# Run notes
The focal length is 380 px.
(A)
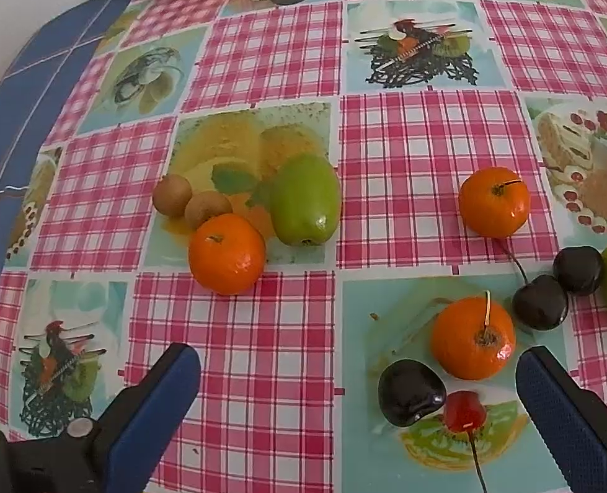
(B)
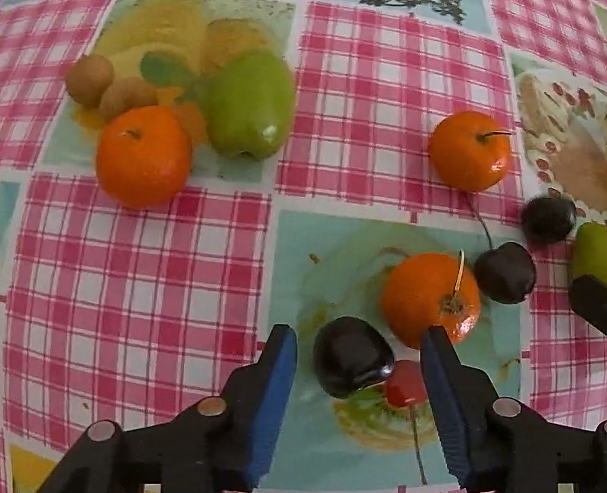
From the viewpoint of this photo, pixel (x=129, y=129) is 12.4 cm away.
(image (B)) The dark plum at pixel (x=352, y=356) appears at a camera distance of 12.4 cm.
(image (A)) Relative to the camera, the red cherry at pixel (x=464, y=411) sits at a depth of 15.2 cm.
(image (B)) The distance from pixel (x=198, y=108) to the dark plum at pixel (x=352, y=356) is 12.7 cm.
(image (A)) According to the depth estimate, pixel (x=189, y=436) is 17.5 cm from the camera.
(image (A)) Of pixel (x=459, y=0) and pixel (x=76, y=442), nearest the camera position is pixel (x=76, y=442).
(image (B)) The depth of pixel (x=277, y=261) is 15.1 cm.
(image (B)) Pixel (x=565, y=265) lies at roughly 16.0 cm from the camera.
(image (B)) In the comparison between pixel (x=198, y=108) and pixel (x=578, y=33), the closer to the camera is pixel (x=198, y=108).
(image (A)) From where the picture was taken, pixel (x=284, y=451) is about 16.2 cm away.
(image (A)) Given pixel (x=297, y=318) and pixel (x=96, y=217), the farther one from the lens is pixel (x=96, y=217).
